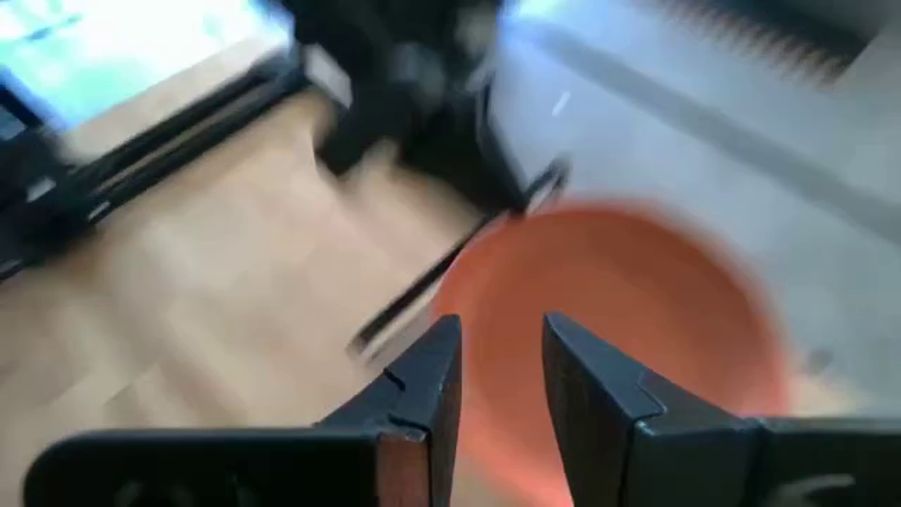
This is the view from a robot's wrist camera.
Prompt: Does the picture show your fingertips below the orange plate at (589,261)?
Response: yes

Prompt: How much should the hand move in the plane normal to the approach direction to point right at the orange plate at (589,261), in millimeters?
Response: right 75, down 56

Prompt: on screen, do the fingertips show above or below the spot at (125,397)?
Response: above

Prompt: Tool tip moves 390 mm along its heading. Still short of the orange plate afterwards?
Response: no

